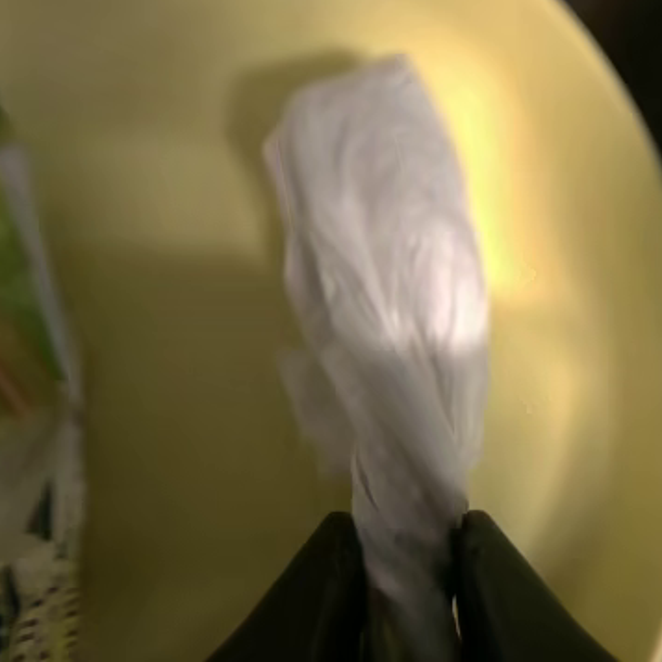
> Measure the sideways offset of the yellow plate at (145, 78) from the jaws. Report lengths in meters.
left: 0.046
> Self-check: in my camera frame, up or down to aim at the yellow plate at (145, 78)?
up
